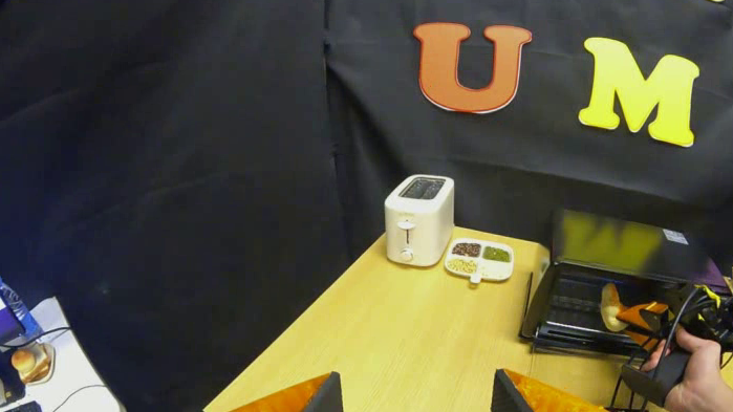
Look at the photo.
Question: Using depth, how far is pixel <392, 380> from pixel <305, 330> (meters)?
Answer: approx. 0.175 m

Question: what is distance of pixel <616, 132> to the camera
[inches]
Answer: approx. 26.0 in

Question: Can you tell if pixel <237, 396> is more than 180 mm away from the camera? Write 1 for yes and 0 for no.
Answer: 1

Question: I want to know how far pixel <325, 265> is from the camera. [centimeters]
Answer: approx. 100.8 cm

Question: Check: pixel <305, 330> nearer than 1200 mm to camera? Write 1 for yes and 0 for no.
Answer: 1

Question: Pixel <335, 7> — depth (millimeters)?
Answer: approx. 779 mm

